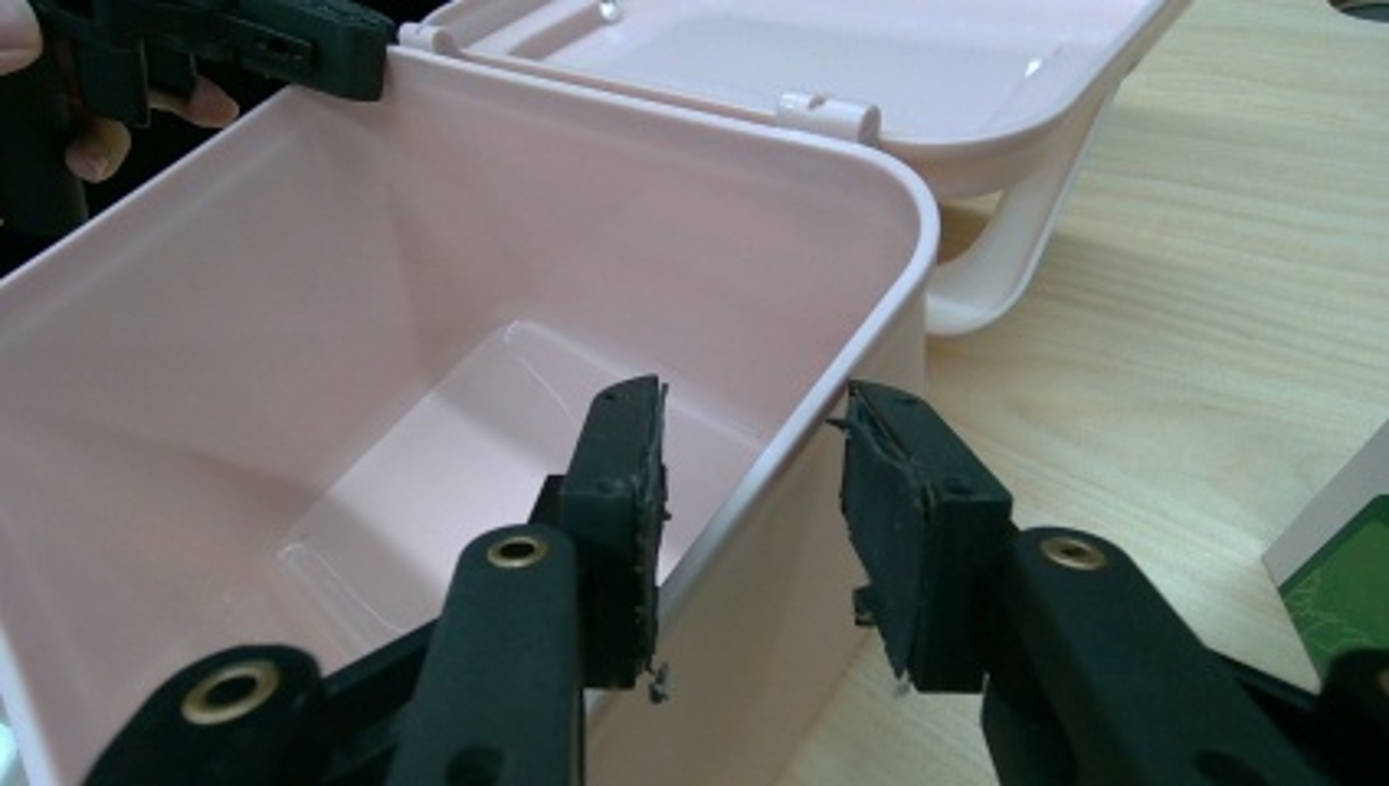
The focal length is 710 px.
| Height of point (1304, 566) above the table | 1.5cm |
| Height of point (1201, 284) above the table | 0.0cm |
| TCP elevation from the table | 11.7cm |
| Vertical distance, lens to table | 21.0cm |
